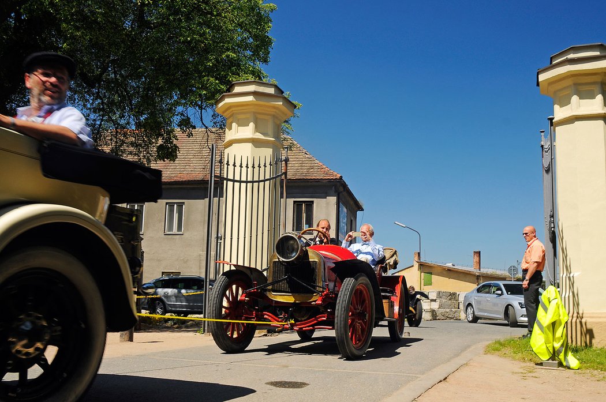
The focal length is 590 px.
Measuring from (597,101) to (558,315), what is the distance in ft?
11.3

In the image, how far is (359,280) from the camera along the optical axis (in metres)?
7.68

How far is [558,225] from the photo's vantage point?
28.5 ft

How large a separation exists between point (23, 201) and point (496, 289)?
63.2ft

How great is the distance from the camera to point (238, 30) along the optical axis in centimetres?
1766

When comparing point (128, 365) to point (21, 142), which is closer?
point (21, 142)

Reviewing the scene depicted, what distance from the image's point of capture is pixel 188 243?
116ft

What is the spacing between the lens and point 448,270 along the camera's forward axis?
5212 centimetres

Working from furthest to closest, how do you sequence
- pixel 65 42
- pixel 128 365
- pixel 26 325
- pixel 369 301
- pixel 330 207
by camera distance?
pixel 330 207
pixel 65 42
pixel 369 301
pixel 128 365
pixel 26 325

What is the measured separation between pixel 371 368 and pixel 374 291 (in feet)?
5.79

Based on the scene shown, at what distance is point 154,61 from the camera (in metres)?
15.6

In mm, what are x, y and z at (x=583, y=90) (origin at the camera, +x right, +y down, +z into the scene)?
(4101, -1610, 8633)

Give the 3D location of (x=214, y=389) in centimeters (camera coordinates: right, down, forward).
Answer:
(-74, 159, 497)

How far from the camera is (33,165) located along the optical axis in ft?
10.5

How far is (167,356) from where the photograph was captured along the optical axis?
7449 mm

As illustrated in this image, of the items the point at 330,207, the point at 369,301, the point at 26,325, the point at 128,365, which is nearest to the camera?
the point at 26,325

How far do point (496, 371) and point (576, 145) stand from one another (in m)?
3.80

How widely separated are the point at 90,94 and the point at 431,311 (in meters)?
15.3

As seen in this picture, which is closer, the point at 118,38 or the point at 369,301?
the point at 369,301

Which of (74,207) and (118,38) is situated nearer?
(74,207)

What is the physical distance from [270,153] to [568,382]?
6.86 m

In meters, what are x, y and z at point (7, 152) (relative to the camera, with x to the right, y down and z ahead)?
(-1.52, -0.25, 3.04)

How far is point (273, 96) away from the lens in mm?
11227
